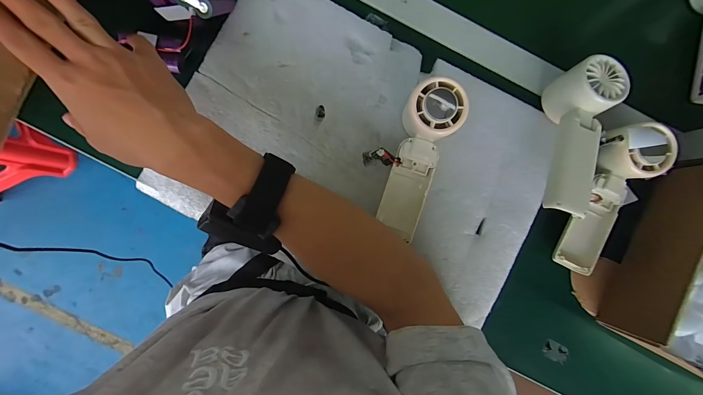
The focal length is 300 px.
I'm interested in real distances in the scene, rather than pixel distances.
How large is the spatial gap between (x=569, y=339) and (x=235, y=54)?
51.4 centimetres

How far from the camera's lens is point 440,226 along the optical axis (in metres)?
0.329

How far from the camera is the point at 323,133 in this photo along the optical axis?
331 mm

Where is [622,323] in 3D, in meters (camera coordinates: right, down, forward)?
(0.282, 0.131, 0.311)

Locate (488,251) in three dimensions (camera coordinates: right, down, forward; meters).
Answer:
(0.151, 0.059, 0.330)

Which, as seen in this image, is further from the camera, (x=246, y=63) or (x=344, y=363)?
(x=246, y=63)

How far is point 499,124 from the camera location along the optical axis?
0.334 m

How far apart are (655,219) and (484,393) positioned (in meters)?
0.300

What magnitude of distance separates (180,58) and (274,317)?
0.944ft

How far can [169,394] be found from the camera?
0.179 metres

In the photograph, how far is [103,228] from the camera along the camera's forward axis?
3.406ft

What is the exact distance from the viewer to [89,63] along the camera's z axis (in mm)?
209

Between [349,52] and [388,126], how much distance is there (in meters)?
0.092

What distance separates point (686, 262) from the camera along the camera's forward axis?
28.7cm

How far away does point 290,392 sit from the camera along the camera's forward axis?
208 millimetres

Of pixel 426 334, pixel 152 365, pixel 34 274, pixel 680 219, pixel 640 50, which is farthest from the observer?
pixel 34 274

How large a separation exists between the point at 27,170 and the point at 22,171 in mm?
11

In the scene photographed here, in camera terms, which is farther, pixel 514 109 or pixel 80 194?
pixel 80 194

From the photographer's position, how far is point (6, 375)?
3.227ft

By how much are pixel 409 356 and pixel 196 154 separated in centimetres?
21.4

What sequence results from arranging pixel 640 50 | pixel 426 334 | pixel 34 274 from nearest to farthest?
pixel 426 334, pixel 640 50, pixel 34 274

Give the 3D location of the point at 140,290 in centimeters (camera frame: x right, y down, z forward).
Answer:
(-72.1, 31.8, 102.2)

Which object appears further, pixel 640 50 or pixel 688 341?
pixel 640 50
